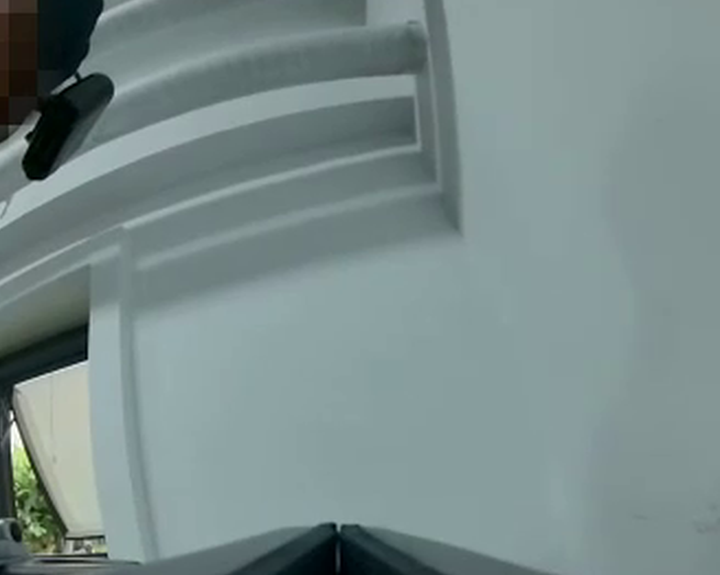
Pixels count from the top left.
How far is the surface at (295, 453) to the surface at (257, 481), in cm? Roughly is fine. 11
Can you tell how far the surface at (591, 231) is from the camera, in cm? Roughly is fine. 46
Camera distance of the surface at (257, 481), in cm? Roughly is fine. 61
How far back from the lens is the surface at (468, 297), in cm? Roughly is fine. 83
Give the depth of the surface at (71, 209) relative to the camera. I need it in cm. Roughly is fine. 88
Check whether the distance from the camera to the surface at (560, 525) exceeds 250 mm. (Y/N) Y
